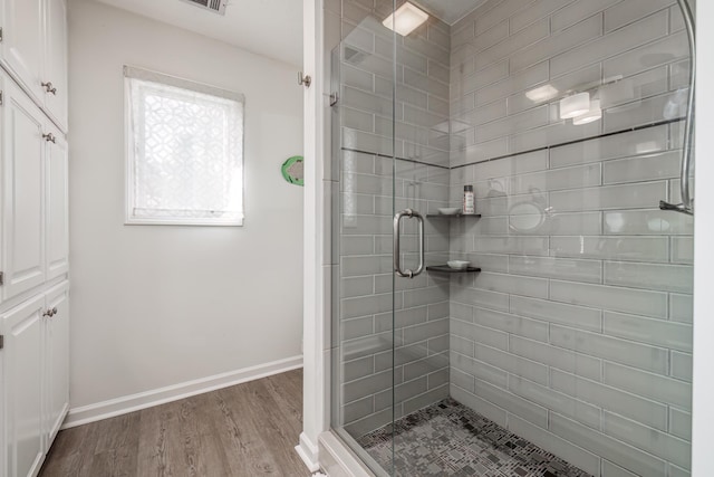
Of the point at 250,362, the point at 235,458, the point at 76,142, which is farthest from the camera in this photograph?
the point at 250,362

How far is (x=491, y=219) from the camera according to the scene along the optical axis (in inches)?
73.9

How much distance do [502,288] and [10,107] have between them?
93.4 inches

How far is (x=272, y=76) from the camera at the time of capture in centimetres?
258

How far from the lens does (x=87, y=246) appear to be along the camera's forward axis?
1.93 m

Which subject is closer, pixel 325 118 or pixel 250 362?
pixel 325 118

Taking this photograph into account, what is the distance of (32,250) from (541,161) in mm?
2454

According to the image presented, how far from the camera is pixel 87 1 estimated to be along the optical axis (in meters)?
1.92

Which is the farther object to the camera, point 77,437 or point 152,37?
point 152,37

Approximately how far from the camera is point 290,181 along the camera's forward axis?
2666 millimetres

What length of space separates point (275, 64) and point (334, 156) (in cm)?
155

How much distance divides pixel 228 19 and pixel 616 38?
2.26 m

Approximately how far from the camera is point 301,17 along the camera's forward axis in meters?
2.12

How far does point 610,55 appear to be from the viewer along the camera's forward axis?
4.57 feet

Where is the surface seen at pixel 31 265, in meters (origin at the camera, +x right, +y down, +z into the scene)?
(-1.39, 0.11, 1.32)

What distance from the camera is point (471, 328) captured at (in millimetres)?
1919

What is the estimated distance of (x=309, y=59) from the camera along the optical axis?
160 cm

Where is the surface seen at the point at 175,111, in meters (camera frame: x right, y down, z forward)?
(-1.29, -0.90, 2.19)

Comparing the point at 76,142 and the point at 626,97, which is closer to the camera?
the point at 626,97

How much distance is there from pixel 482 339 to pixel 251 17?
2595 mm

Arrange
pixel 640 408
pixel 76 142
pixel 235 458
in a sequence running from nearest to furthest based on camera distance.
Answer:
1. pixel 640 408
2. pixel 235 458
3. pixel 76 142

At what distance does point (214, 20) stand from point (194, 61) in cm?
32

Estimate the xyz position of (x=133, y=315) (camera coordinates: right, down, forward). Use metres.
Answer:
(-1.50, 0.52, 2.07)
